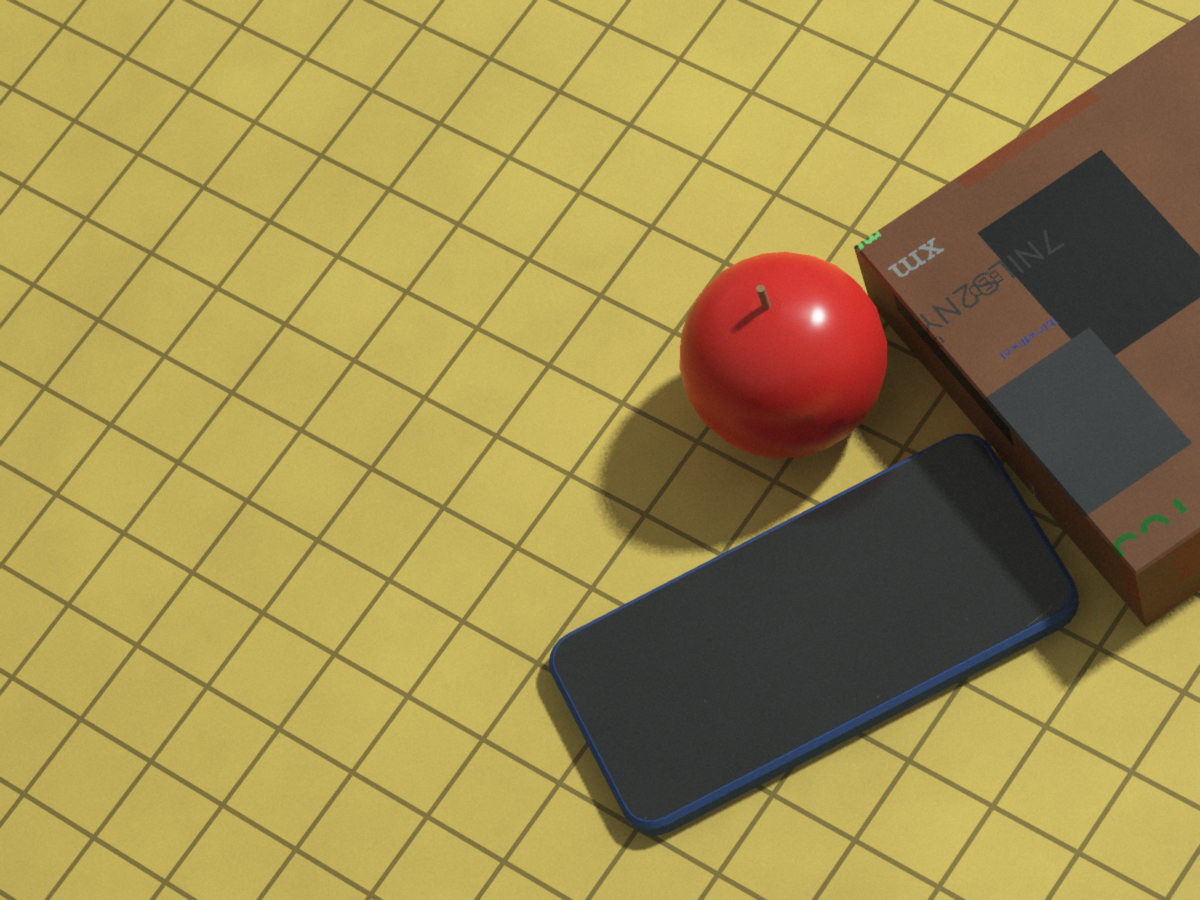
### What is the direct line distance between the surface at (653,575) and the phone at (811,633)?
About 5.7cm apart.

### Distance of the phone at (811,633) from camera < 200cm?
yes

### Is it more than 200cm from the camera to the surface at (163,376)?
no

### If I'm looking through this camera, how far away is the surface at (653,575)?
That's 114.4cm.

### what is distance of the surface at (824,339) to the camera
I'd say 111.0cm.

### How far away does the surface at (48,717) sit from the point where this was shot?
Close to 116.5cm.

